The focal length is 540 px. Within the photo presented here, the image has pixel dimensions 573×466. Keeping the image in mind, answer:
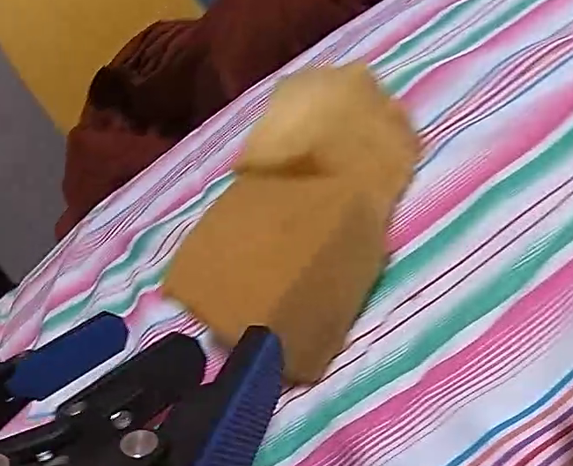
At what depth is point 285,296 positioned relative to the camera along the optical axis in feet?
0.68

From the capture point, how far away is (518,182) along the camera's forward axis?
0.23 metres

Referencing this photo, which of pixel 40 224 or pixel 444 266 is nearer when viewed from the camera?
pixel 444 266

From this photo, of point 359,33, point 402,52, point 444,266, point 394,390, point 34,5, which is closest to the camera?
point 394,390

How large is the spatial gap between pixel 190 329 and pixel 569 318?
0.696 feet

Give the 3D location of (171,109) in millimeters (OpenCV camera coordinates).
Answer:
(-156, -155, 691)

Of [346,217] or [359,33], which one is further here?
[359,33]

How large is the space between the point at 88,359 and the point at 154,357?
0.07 meters

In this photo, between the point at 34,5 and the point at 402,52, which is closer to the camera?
the point at 402,52

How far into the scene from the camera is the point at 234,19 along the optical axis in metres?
0.55

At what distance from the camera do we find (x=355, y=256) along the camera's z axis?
23.0cm

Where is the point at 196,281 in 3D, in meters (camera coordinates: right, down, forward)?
(-0.040, 0.021, 0.235)

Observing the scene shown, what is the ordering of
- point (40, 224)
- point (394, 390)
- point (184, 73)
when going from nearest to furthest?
point (394, 390)
point (184, 73)
point (40, 224)

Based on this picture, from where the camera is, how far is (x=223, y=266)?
0.23m

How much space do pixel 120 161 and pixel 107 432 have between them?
638mm

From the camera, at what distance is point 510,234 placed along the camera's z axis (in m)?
0.21

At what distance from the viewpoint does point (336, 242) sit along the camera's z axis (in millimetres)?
221

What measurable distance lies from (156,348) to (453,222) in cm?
14.4

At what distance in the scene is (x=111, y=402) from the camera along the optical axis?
0.15 metres

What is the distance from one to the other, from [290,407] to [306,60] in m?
0.31

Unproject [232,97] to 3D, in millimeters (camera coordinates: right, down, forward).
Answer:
(-61, -141, 569)

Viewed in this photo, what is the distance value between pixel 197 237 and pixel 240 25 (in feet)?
1.21

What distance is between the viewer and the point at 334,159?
24.1 cm
